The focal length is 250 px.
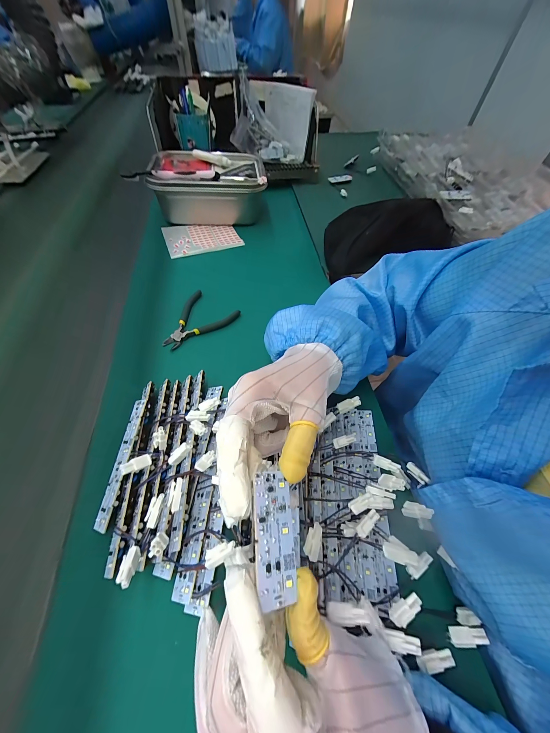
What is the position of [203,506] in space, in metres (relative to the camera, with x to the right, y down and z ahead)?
(-0.071, 0.139, 0.251)

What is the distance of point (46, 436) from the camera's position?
0.445 meters

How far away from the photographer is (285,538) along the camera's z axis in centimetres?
14.3

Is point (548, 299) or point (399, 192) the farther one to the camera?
point (399, 192)

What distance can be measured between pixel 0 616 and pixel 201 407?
1.194 feet

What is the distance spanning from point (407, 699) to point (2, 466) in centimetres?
57.6

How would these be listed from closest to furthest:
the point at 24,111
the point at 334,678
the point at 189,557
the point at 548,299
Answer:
the point at 334,678, the point at 548,299, the point at 189,557, the point at 24,111

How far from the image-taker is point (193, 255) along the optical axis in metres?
0.516

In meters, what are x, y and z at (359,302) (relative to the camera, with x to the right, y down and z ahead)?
(0.104, -0.079, 0.311)

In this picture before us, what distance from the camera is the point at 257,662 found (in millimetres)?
108

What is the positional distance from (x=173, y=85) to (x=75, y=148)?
0.564 metres

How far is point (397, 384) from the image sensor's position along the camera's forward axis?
1.218ft

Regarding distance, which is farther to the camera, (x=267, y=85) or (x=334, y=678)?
(x=267, y=85)

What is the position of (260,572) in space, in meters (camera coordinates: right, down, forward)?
(-0.008, 0.106, 0.130)

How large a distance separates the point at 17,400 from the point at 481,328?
2.192 ft

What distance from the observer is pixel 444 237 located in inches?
19.81

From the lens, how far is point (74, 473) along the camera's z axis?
1.455 feet

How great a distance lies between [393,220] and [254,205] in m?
0.286

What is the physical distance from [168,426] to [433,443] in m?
0.278

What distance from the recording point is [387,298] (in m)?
0.328

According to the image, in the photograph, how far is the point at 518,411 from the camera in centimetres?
17.5

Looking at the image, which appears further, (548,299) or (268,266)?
(268,266)

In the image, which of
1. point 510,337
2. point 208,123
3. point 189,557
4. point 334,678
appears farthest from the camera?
point 208,123
